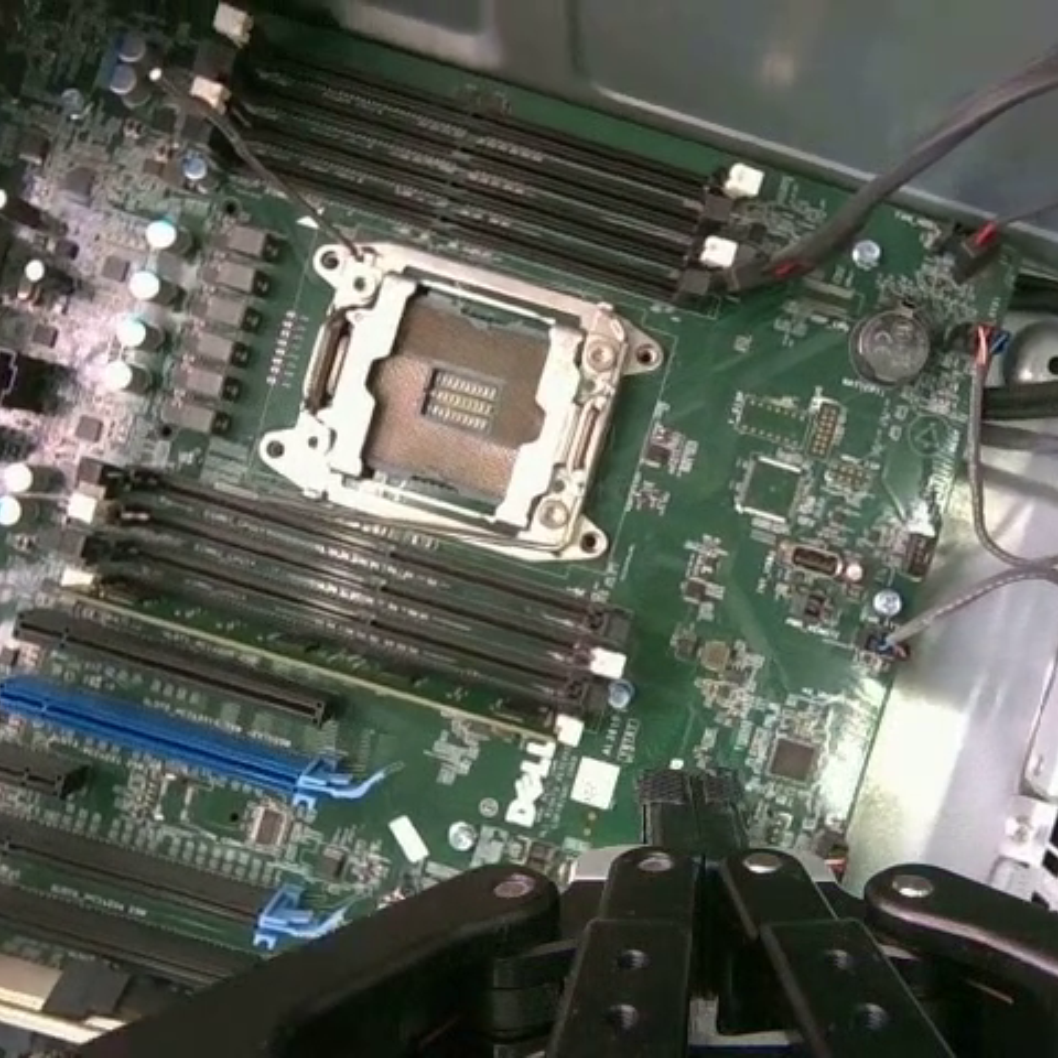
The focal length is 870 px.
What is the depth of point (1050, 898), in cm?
25.5
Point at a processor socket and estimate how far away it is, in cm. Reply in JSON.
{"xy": [459, 384], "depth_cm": 24.9}
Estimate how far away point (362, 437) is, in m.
0.245
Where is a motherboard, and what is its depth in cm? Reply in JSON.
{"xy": [395, 505], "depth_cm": 25.0}
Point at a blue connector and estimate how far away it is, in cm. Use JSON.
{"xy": [139, 728], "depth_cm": 24.2}
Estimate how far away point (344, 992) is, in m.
0.080
